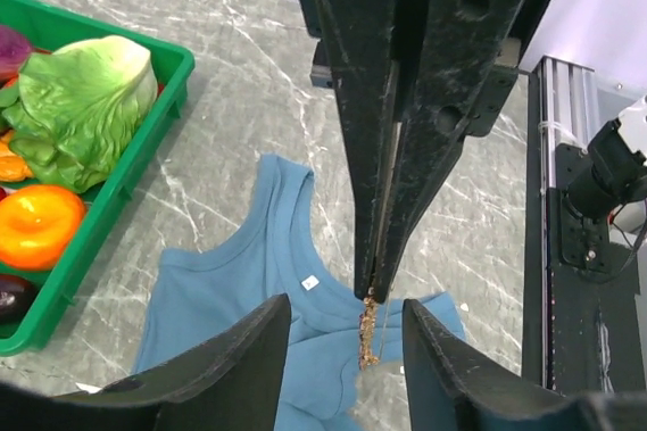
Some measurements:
**Question:** Would shifting the gripper to the right, as the camera sees it, shrink its sideways misalignment with the lettuce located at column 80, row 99?
a: no b: yes
**Answer:** a

**Question:** Does moving the lettuce to the image centre require decreasing its x-coordinate?
a: yes b: no
**Answer:** b

